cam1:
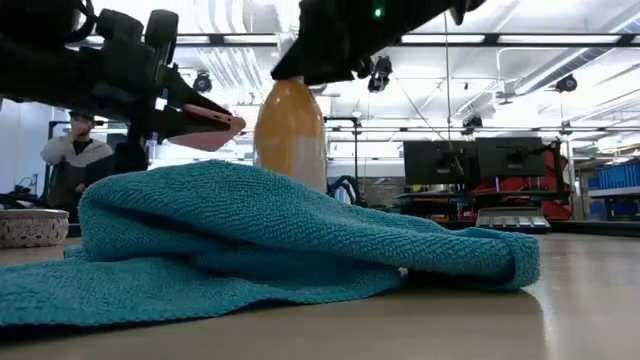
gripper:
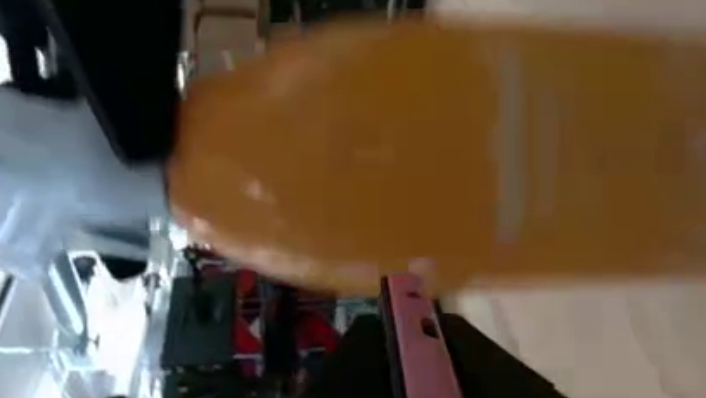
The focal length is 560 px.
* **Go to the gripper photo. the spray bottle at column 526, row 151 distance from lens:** 12.5 centimetres.
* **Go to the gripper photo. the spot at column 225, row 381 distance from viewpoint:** 329.7 centimetres.
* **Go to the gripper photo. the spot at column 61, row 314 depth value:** 436.8 centimetres.
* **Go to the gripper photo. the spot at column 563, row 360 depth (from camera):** 33.2 centimetres.
